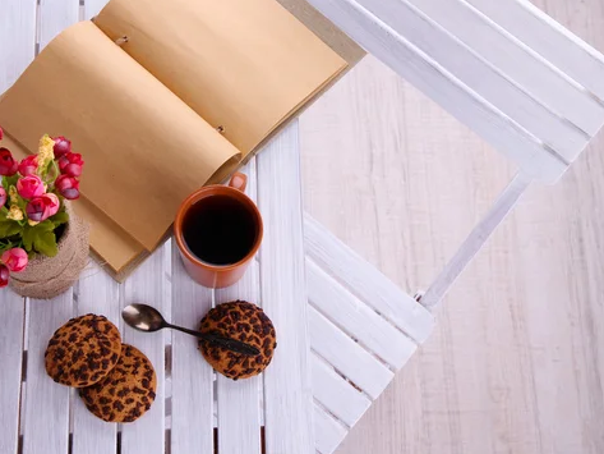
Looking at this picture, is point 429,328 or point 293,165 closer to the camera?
point 293,165

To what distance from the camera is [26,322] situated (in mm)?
823

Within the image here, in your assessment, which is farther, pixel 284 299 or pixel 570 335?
pixel 570 335

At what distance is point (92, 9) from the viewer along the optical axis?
937mm

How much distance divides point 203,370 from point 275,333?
9cm

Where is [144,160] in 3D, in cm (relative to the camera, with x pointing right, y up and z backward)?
(-18, 7, -84)

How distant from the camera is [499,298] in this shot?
170cm

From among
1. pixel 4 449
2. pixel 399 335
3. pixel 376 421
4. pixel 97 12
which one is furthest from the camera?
pixel 376 421

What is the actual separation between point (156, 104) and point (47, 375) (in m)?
0.32

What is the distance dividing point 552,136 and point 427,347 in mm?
827

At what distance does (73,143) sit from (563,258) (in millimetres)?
1249

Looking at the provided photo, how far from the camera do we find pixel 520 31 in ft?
2.81

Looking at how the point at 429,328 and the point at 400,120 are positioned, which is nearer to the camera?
the point at 429,328

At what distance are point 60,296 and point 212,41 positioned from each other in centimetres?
34

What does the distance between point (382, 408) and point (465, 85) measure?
33.7 inches

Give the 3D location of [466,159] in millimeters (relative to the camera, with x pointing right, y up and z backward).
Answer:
(391, 161, -1766)

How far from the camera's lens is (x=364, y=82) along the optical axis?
1775 millimetres

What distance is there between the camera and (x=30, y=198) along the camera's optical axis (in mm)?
632

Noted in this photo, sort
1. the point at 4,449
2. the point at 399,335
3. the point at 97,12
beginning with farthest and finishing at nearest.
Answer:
1. the point at 399,335
2. the point at 97,12
3. the point at 4,449

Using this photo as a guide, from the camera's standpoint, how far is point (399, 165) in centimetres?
175

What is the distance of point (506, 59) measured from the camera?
0.89m

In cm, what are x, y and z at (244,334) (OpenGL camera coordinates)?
(-6, -11, -80)

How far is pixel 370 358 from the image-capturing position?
1.12 m
